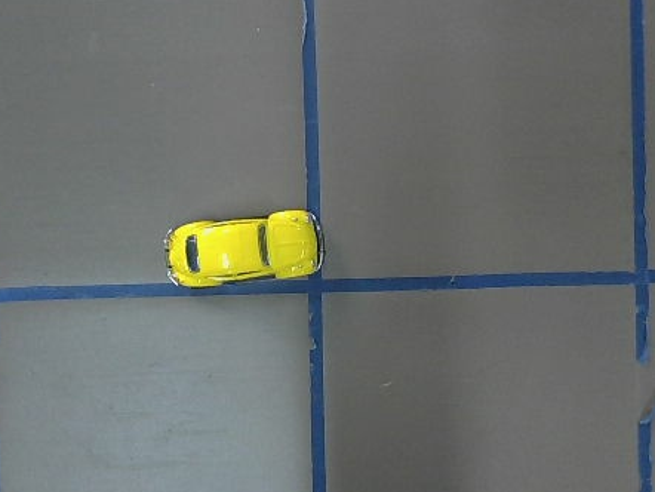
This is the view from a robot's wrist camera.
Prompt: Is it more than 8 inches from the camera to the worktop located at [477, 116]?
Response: yes

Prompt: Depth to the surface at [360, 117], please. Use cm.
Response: 51.3 centimeters

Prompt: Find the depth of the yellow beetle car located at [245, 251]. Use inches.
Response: 18.3 inches

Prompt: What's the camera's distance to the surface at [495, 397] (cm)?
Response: 51.1 centimeters

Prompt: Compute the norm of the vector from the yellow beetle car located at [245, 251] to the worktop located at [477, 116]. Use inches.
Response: 7.9 inches

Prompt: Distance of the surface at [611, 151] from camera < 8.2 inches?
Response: no

